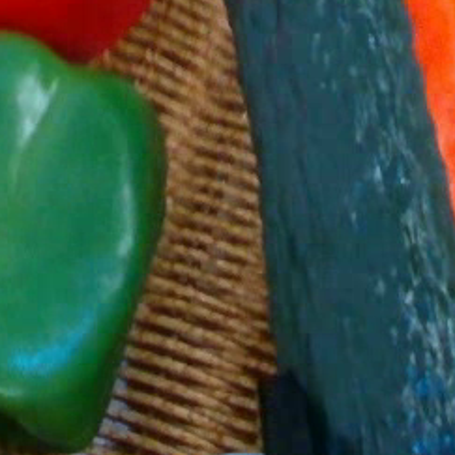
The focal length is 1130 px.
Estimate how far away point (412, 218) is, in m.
0.170
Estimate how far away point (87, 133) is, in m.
0.232
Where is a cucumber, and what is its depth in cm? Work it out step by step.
Location: (377, 319)
Endpoints: (263, 215), (445, 170)
Size in pixels = √((445 − 263)² + (215 − 170)²) = 187 px
Physical size ≈ 2.9 cm
Distance from the camera = focal length × physical size ÷ size in pixels = 1130 × 2.9 ÷ 187 = 17.5 cm
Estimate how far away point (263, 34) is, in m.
0.187
